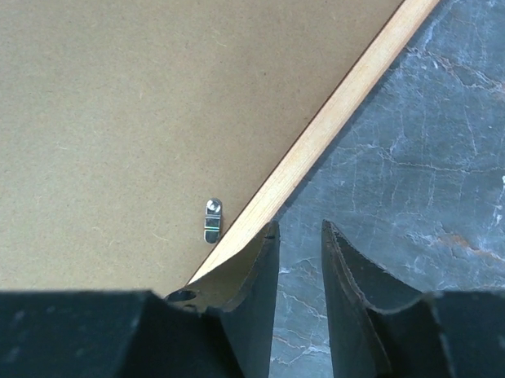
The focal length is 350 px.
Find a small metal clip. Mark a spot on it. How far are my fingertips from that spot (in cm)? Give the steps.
Where the fingertips would meet: at (299, 228), depth ≈ 14.9 cm
Small metal clip: at (214, 206), depth ≈ 18.7 cm
Ahead = object depth - fingertip depth = 18.7 - 14.9 = 3.8 cm
Right of the fingertips ≈ -4.6 cm
Down from the fingertips ≈ -0.7 cm
Straight-line distance = sqrt(ahead^2 + right^2 + down^2) = sqrt(3.8^2 + (-4.6)^2 + (-0.7)^2) = 6.0 cm
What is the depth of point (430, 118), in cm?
21.0
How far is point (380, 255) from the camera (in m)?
0.218
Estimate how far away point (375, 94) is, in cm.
20.4
